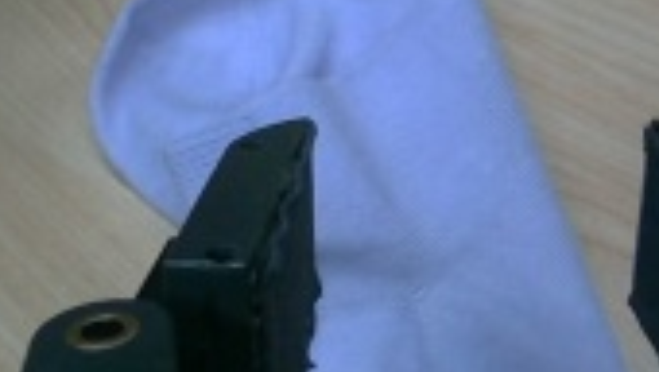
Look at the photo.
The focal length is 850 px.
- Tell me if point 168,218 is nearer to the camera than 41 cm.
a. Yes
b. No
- a
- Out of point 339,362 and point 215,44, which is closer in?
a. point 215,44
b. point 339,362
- b
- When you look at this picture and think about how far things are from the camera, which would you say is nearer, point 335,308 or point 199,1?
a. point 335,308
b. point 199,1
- a
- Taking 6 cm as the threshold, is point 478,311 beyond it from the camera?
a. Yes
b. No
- a
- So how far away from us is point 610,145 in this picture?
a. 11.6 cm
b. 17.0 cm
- b
